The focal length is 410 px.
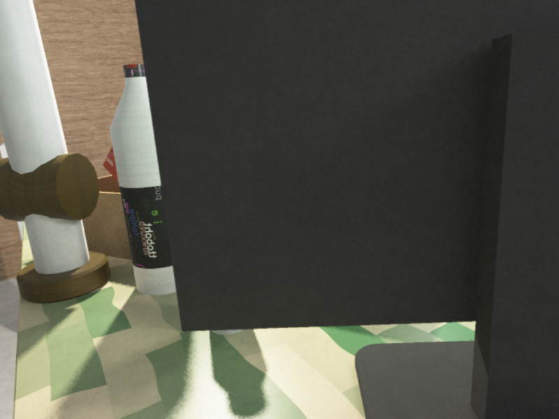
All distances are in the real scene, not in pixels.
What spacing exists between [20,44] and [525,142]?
1.863 feet

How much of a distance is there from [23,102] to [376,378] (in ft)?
1.742

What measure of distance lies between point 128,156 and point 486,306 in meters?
0.440

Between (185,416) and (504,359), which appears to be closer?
(504,359)

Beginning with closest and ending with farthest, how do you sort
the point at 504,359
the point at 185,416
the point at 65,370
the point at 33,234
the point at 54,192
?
the point at 504,359
the point at 185,416
the point at 65,370
the point at 54,192
the point at 33,234

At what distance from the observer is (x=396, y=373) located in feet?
1.205

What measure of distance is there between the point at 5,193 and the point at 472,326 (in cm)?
60.8

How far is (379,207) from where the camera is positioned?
0.947ft

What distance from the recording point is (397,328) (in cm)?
45.5

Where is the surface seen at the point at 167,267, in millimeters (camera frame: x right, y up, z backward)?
(-156, -81, -572)

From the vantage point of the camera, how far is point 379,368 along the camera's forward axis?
0.376 metres

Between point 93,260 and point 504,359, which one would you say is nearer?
point 504,359

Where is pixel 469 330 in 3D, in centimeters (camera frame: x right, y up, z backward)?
(20.5, -13.0, -44.2)

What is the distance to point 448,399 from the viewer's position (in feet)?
1.088

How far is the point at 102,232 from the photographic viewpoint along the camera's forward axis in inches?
29.18

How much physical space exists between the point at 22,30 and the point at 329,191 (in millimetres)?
473

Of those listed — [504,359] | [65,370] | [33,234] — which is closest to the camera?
[504,359]

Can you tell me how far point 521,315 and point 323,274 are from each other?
5.30 inches

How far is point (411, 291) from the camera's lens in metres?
0.304

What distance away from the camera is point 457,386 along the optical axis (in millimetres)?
346

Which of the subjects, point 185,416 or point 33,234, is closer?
point 185,416

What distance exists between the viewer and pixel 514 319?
277 mm

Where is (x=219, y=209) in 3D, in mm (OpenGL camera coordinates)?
(-43, 0, -295)
